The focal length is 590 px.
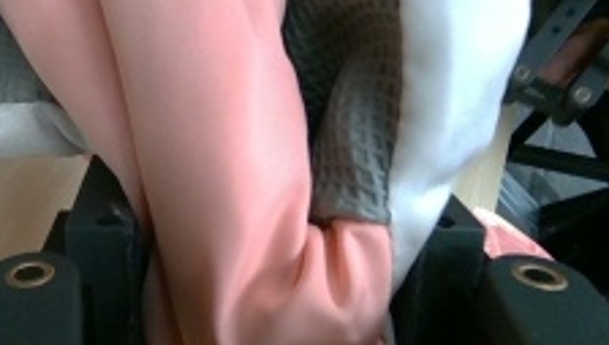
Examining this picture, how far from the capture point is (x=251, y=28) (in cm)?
6.8

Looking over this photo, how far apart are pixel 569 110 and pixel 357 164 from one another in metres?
0.209

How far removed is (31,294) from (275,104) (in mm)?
36

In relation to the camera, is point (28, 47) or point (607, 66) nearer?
point (28, 47)

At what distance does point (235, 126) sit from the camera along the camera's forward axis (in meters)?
0.068

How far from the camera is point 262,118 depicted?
0.069m

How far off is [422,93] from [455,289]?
0.027m

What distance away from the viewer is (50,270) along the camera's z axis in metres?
0.067

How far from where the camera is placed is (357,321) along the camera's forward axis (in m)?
0.075

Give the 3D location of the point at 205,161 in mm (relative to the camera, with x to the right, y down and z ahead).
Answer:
(-12, -1, 69)

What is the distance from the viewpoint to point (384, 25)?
7.1 centimetres

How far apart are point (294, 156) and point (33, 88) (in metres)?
0.043

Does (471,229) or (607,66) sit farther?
(607,66)

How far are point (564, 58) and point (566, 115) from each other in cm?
2.3

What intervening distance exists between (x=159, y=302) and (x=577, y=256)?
47.6cm

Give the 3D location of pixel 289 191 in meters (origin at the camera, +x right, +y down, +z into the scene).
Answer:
(-0.002, 0.002, 0.072)

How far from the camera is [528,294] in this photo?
0.074 metres

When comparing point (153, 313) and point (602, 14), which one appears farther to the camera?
point (602, 14)

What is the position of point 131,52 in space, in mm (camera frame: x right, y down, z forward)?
(-21, -14, 68)

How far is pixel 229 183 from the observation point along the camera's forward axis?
6.9 centimetres

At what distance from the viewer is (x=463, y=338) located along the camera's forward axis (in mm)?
84
